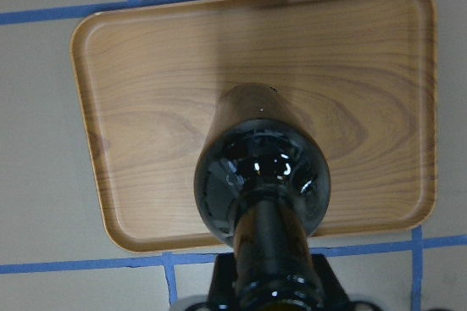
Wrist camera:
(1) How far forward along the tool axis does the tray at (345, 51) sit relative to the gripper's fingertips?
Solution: 8 in
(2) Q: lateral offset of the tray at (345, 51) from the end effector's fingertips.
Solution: Right: 3 in
